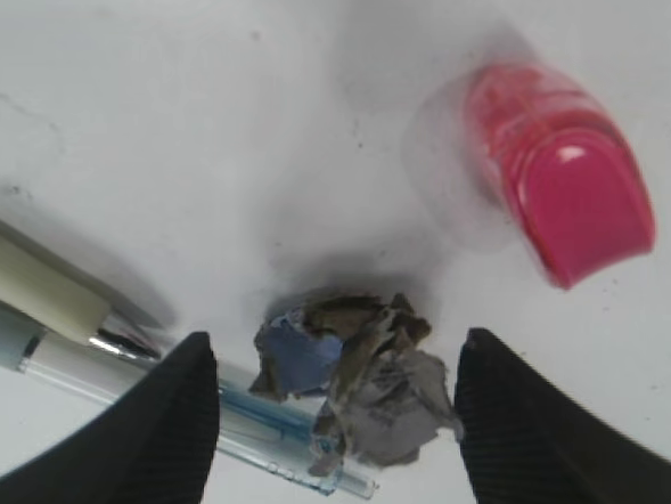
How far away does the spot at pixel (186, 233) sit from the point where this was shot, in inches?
5.0
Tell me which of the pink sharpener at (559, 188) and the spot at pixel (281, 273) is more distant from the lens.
spot at pixel (281, 273)
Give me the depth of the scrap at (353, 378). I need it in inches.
4.5
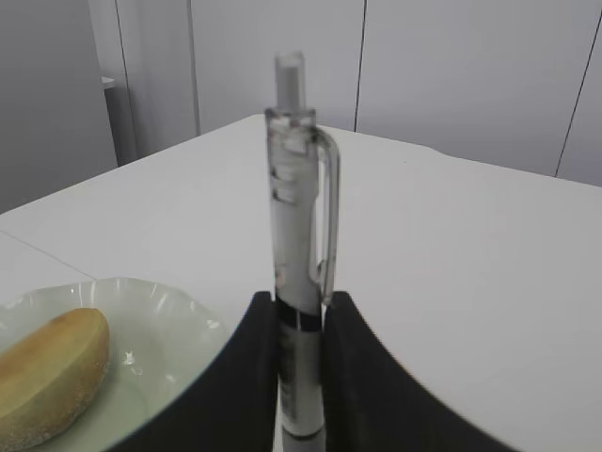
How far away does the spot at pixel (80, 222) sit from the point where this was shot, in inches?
24.6
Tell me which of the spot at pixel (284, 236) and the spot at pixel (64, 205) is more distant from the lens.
spot at pixel (64, 205)
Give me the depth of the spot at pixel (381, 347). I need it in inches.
3.5
